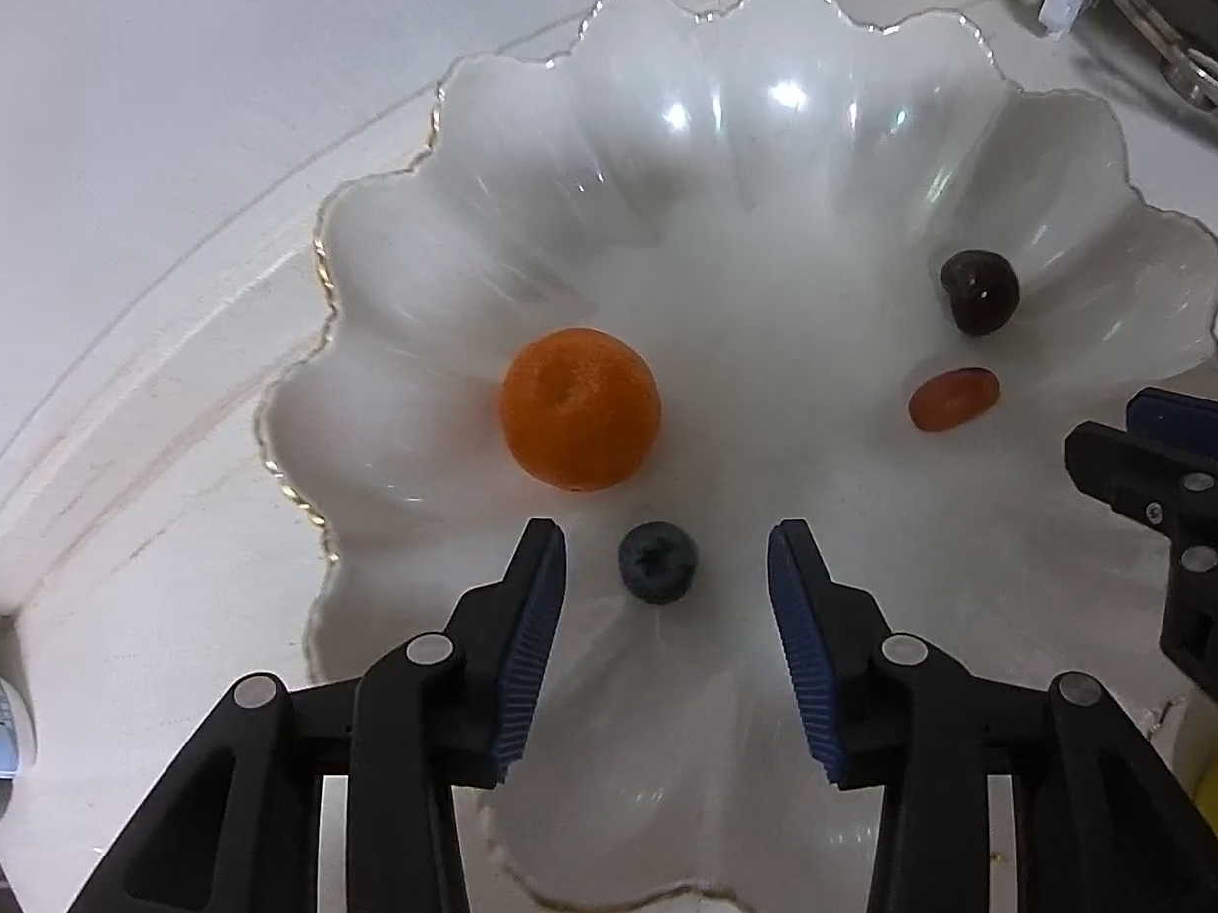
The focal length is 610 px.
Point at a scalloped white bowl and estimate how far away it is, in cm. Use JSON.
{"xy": [747, 189], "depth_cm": 21.9}
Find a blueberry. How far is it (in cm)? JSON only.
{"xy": [659, 556], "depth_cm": 16.2}
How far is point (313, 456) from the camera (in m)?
0.134
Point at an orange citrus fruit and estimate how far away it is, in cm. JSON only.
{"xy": [582, 403], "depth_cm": 15.8}
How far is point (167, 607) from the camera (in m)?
0.176
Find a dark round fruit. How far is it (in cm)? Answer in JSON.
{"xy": [978, 284], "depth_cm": 18.2}
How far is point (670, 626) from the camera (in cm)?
16.2
